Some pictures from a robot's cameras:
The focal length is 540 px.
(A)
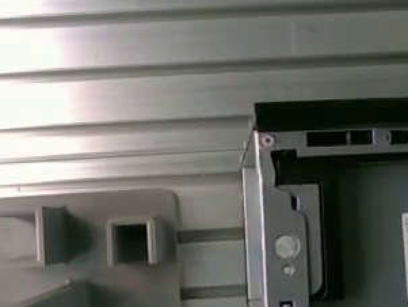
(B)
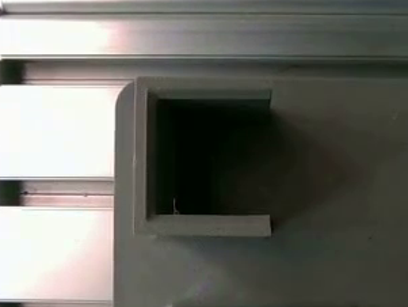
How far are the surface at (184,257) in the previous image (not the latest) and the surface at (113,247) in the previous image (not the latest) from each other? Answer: roughly 2.4 inches
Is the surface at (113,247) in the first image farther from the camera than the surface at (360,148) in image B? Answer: yes
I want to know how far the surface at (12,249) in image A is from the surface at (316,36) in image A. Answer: roughly 10.4 inches
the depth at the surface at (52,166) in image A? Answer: roughly 15.4 inches
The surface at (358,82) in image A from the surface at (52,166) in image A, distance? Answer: roughly 9.0 inches
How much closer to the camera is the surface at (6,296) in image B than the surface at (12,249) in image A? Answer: 7.8 inches
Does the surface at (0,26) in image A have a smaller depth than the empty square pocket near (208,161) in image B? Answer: no
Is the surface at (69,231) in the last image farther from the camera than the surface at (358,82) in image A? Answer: no
